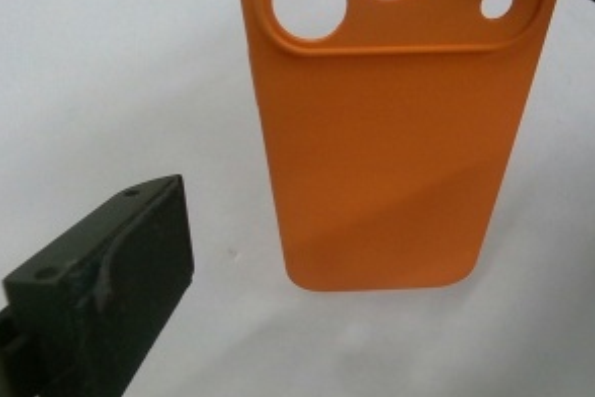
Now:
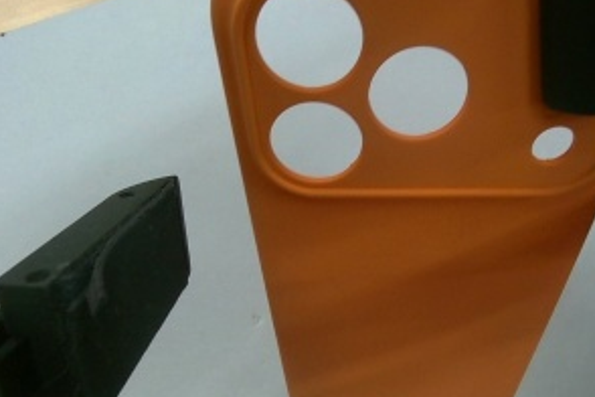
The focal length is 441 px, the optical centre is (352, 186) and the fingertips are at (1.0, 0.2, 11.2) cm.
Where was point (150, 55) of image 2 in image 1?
[110, 4]
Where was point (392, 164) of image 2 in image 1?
[372, 24]
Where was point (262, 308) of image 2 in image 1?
[239, 241]
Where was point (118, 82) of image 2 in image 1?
[78, 30]
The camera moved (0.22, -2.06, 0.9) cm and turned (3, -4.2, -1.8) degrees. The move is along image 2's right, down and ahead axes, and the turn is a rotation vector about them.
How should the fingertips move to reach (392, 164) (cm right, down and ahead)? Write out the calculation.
In image 1: (372, 24)
Lens distortion: small
Without the rotation = (372, 24) rotated by (-3, 4.2, 1.8) degrees = (409, 50)
Parallax in y = 50 - 164 = -114 px
Pixels from centre = 50 - 186 = -136 px
Depth = (focal length · move down - pixels from centre · move ahead) / parallax = (441 · (-2.06) - (-136) · 0.9) / (-114) = (-908.46 - (-122.4)) / (-114) = -786.06 / (-114) = 6.9 cm
Right of the camera = (x - centre x) · depth / focal length = (392 - 352) · 6.9 / 441 = 0.6 cm
Down from the camera = (y - centre y) · depth / focal length = (164 - 186) · 6.9 / 441 = -0.3 cm
From the fingertips = (right, down, depth) - fingertips = (0.6, -0.3, 6.9) - (1.0, 0.2, 11.2) = (-0.4, -0.5, -4.3) cm
Between the fingers? maybe
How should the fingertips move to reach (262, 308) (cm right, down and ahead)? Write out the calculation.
In image 1: (239, 241)
Lens distortion: small
Without the rotation = (239, 241) rotated by (-3, 4.2, 1.8) degrees = (270, 260)
Parallax in y = 260 - 308 = -48 px
Pixels from centre = 260 - 186 = 74 px
Depth = (focal length · move down - pixels from centre · move ahead) / parallax = (441 · (-2.06) - 74 · 0.9) / (-48) = (-908.46 - 66.6) / (-48) = -975.06 / (-48) = 20.3 cm
Right of the camera = (x - centre x) · depth / focal length = (262 - 352) · 20.3 / 441 = -4.1 cm
Down from the camera = (y - centre y) · depth / focal length = (308 - 186) · 20.3 / 441 = 5.6 cm
From the fingertips = (right, down, depth) - fingertips = (-4.1, 5.6, 20.3) - (1.0, 0.2, 11.2) = (-5.1, 5.4, 9.1) cm
Between the fingers? no
